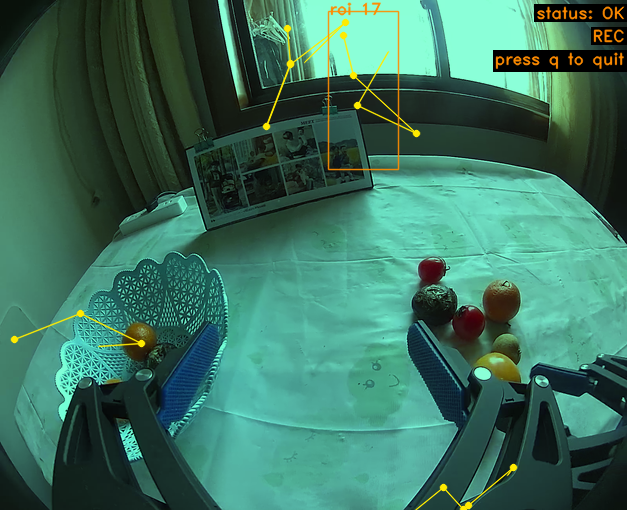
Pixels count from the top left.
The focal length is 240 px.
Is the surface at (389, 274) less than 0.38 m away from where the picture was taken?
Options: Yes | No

Yes

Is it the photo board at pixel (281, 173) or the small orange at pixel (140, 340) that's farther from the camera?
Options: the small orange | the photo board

the photo board

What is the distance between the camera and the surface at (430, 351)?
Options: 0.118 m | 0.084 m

0.084 m

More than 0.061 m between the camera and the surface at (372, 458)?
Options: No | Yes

Yes

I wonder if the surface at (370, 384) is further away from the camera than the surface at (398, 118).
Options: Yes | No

No

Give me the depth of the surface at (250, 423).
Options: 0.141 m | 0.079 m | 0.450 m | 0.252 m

0.141 m

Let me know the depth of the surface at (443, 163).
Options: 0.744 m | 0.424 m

0.424 m

